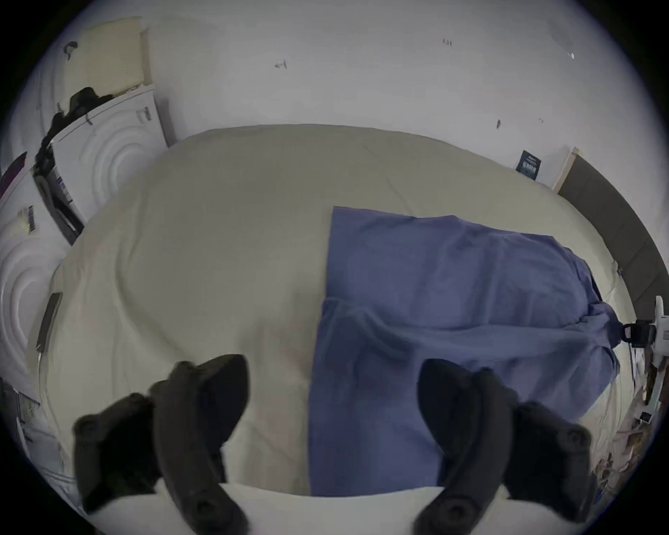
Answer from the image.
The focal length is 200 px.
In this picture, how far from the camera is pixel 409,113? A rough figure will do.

I'd estimate 658 mm.

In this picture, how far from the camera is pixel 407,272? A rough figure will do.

I'd estimate 210 mm.

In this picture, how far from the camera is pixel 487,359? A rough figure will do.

I'd estimate 149 mm.

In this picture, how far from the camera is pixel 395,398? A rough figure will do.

I'd estimate 133 mm.

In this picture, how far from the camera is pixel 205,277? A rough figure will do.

I'd estimate 196 mm.

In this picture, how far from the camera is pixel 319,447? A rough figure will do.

I'd estimate 110 mm.

